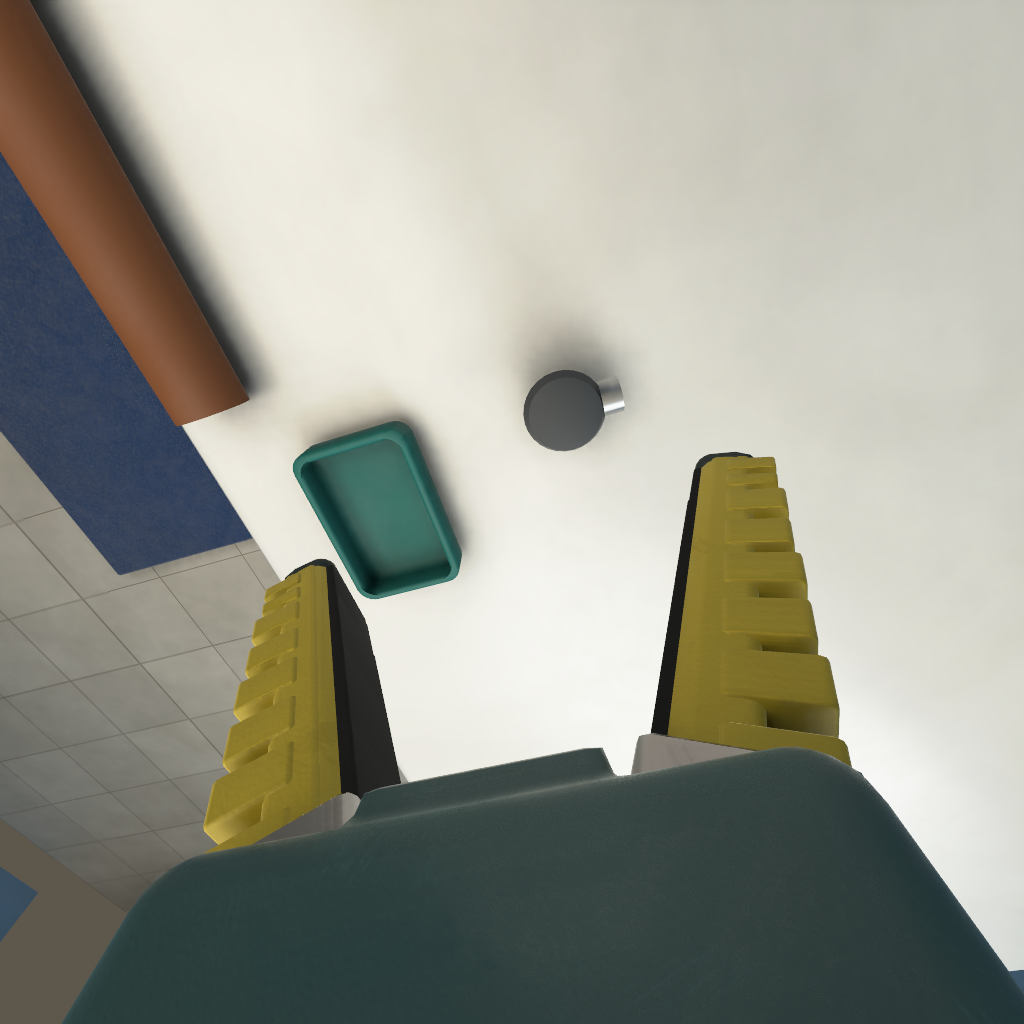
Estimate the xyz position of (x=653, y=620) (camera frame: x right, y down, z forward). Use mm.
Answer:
(120, 92, 391)

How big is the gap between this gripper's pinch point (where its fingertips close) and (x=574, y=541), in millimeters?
221

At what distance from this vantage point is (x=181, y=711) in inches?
69.31

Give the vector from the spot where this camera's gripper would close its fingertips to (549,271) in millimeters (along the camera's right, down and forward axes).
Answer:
(21, -154, 133)

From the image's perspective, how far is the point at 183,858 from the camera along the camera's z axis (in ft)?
7.28

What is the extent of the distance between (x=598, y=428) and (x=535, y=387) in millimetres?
45

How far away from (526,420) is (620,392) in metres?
0.06

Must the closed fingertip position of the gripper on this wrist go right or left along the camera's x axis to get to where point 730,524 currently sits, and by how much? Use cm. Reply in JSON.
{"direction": "right", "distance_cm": 4.3}

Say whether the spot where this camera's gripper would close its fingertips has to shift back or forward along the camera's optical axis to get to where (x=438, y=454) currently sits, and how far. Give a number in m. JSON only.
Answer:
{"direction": "forward", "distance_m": 0.184}

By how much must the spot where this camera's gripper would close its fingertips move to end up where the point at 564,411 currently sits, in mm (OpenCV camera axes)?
(30, -70, 131)

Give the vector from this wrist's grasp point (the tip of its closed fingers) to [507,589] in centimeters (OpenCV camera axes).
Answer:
(-0.5, 5.2, 23.6)

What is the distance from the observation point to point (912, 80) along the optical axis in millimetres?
234

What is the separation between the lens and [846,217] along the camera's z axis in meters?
0.26

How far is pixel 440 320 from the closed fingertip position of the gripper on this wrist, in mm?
200

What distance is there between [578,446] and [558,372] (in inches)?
1.79

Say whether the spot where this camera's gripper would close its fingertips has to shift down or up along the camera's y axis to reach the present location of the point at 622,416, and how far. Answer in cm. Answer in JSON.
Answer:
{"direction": "up", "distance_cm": 7.6}

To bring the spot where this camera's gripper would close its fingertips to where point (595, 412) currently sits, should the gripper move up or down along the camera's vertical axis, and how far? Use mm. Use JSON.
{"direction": "up", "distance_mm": 70}

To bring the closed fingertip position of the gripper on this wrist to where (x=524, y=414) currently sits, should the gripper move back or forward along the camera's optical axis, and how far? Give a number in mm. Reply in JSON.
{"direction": "forward", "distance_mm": 138}

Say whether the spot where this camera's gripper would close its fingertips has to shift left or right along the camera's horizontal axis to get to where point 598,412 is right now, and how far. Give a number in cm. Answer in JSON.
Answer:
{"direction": "right", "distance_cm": 5.0}

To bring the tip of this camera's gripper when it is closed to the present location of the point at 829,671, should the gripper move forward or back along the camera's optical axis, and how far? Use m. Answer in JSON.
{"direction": "back", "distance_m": 0.080}
